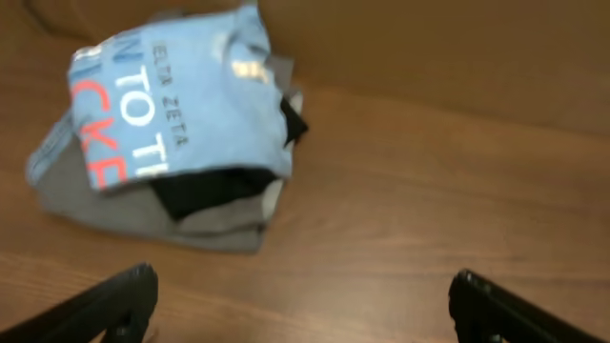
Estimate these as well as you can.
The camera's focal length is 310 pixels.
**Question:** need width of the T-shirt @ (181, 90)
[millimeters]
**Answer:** Around 228 millimeters across.

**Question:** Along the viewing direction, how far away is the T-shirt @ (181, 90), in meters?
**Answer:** Maybe 0.34 meters.

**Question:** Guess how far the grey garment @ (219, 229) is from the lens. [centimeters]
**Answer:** About 35 centimeters.

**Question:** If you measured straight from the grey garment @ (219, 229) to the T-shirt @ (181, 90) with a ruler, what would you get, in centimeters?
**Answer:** ~16 centimeters

